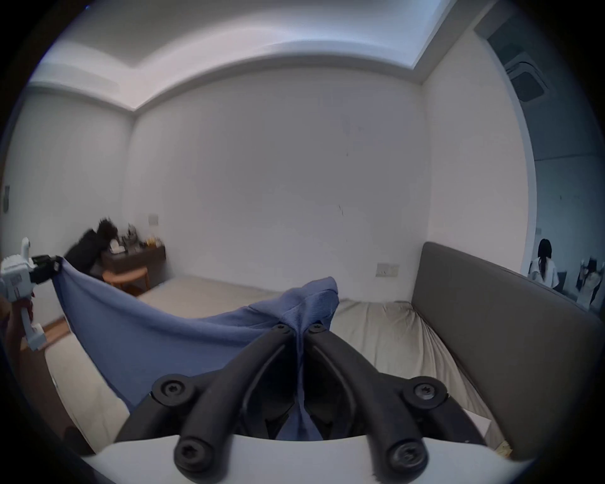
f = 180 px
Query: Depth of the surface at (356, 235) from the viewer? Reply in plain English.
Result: From the viewpoint of this photo, the surface at (356, 235) is 1.23 meters away.
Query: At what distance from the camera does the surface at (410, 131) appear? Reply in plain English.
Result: The surface at (410, 131) sits 1.04 meters from the camera.
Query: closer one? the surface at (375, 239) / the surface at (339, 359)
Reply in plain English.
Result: When the surface at (375, 239) and the surface at (339, 359) are compared by distance to the camera, the closer is the surface at (339, 359).
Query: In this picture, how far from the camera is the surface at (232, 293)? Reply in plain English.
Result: The surface at (232, 293) is at a depth of 1.24 meters.
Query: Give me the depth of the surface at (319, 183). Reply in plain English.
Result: The surface at (319, 183) has a depth from the camera of 1.20 meters.
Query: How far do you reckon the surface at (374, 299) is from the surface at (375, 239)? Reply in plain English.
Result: In the real scene, the surface at (374, 299) and the surface at (375, 239) are separated by 0.47 meters, point to point.
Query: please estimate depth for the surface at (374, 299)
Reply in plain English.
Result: The camera sees the surface at (374, 299) at a depth of 1.28 meters.
